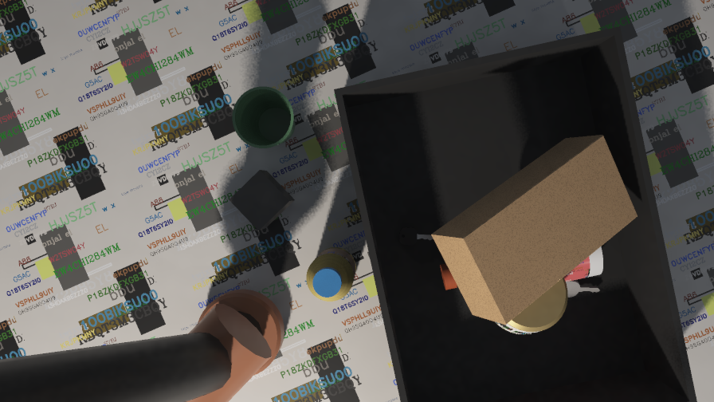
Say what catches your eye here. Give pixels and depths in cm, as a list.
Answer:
- cube (261, 199): 77.3 cm
- cup (263, 117): 81.6 cm
- bottle (331, 274): 69.8 cm
- box (535, 227): 63.9 cm

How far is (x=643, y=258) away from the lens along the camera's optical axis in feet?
2.417

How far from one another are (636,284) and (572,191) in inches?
7.67

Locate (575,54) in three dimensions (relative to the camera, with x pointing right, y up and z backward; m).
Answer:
(0.253, 0.169, -0.775)

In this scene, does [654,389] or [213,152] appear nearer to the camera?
[654,389]

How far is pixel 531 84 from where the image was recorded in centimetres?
80.5

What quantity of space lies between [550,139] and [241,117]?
36.7 centimetres

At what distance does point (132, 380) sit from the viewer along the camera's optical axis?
1.559ft

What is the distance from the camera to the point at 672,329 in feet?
2.289

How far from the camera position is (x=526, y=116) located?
2.645 feet

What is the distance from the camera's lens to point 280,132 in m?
0.816

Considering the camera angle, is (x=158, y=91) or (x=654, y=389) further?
(x=158, y=91)

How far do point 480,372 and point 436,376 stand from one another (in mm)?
54

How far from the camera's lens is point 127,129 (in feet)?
2.712

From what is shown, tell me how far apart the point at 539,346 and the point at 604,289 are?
105 mm

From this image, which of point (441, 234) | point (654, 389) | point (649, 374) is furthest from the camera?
point (649, 374)

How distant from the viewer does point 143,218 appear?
829 mm

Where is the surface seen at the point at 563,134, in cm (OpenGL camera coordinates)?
(24.9, 8.0, -80.5)
